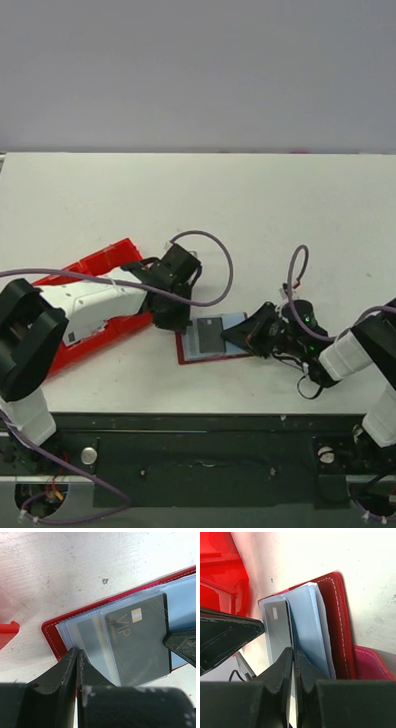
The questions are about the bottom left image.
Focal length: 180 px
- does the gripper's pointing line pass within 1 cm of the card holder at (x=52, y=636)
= no
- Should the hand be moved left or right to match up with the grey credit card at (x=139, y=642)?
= right
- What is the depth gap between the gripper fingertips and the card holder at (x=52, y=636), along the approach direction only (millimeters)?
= 9
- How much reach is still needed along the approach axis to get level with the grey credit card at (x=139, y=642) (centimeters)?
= 1.2
